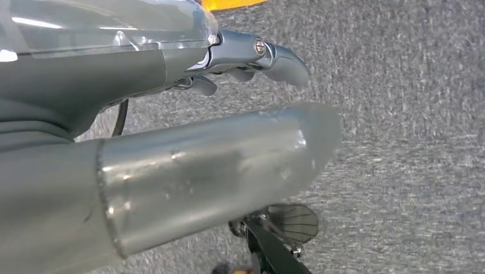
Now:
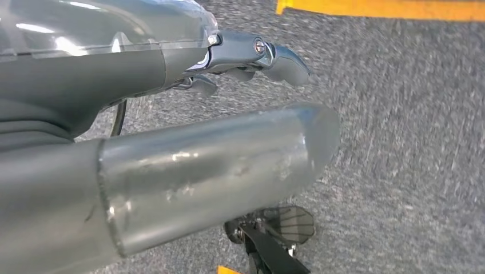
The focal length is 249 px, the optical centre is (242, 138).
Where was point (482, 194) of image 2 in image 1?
out of view
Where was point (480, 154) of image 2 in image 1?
out of view
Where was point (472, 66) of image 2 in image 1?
out of view
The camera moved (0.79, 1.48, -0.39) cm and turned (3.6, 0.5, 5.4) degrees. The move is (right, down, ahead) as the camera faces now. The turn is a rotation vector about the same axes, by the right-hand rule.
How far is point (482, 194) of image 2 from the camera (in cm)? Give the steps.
In image 1: out of view, so can't triangulate
Depth ≈ 21.3 cm
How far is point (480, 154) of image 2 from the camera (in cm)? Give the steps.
In image 1: out of view, so can't triangulate
Depth ≈ 21.2 cm
